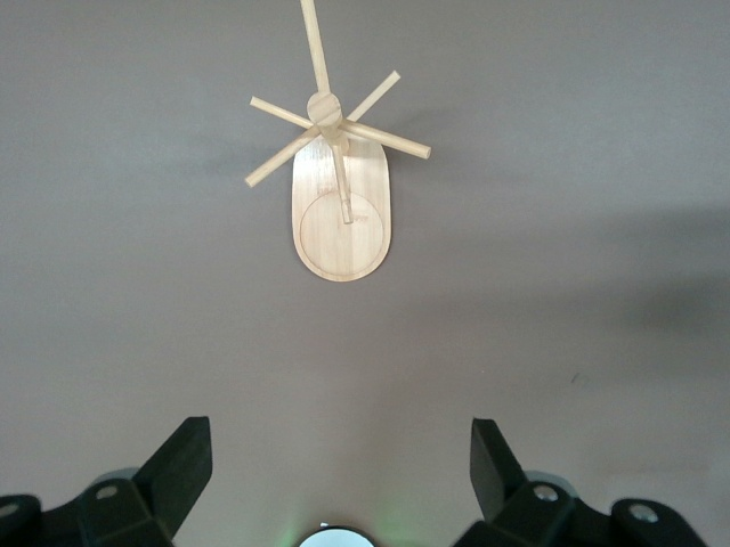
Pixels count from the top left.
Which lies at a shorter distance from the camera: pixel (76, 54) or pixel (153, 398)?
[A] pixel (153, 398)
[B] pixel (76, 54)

B

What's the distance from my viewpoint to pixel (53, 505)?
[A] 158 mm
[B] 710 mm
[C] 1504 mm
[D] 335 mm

B

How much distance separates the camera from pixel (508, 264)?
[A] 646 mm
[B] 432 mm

A

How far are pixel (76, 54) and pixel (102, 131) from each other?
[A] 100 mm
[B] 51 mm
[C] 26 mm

A

